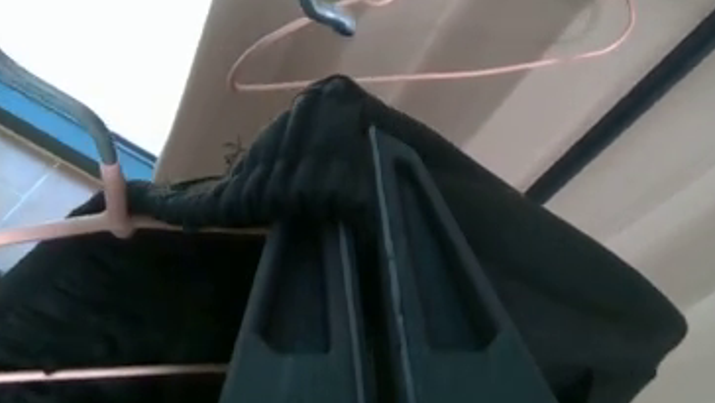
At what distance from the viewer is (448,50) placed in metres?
0.81

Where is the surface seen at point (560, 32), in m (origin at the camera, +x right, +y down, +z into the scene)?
(0.220, -0.186, 0.706)

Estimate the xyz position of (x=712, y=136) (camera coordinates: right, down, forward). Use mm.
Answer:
(399, -74, 746)

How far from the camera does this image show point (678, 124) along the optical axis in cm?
75.2

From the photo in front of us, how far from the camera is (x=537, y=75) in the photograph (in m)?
0.74

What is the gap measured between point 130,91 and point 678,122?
1059mm

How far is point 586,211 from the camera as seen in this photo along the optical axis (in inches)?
34.51

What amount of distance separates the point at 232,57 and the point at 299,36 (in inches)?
3.97

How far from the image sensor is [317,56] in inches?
33.46

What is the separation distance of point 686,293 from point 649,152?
0.796 feet

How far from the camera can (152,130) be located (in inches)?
55.24

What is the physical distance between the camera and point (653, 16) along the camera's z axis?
0.67m

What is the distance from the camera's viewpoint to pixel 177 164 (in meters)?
1.02

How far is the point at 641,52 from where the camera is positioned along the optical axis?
2.283ft

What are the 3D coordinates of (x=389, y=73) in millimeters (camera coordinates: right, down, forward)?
(40, -173, 857)

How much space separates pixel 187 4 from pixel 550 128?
70.8 centimetres
